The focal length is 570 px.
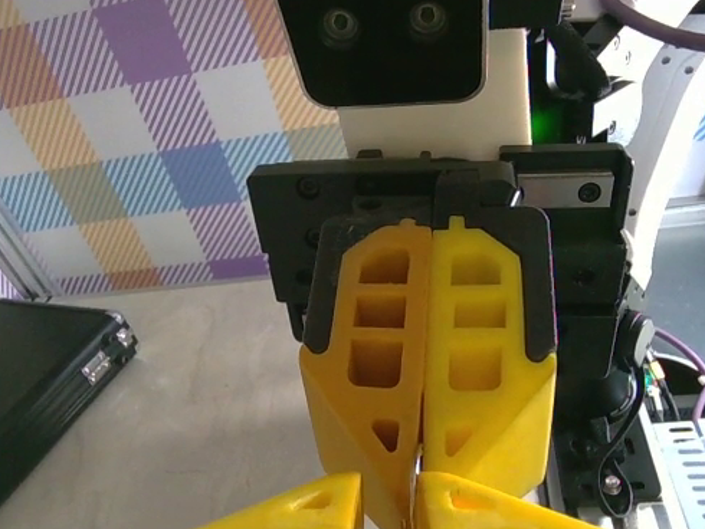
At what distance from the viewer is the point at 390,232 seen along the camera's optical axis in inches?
5.07

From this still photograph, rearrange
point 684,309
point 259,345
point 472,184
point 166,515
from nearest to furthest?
point 472,184 → point 166,515 → point 684,309 → point 259,345

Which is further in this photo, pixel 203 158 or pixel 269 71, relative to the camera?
pixel 203 158

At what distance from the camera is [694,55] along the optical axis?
0.37m

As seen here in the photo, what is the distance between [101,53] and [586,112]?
0.63m

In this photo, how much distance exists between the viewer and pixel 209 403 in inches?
23.04

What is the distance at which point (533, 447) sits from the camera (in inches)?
4.06

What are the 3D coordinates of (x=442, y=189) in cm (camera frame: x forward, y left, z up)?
(13.5, -2.2, 1.8)

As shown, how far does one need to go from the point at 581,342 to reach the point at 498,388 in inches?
2.68

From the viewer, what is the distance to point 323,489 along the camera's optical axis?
0.08 metres

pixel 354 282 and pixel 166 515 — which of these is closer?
pixel 354 282

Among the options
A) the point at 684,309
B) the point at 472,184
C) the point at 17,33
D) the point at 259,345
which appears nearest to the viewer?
the point at 472,184

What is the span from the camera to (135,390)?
2.057ft

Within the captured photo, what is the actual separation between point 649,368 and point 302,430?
31.9 cm

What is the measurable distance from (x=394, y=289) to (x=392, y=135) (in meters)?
0.06

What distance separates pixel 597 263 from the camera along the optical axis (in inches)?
5.89

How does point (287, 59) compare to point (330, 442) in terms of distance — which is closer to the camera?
point (330, 442)

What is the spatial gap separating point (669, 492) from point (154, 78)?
691 mm

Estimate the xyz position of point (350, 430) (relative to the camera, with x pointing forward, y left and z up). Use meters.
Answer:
(0.101, 0.000, -0.030)

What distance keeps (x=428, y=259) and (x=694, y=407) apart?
43.9 centimetres

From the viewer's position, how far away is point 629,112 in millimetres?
284

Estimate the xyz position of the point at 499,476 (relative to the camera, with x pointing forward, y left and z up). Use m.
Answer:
(0.099, -0.027, -0.038)

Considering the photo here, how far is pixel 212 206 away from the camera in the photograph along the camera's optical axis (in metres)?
0.80
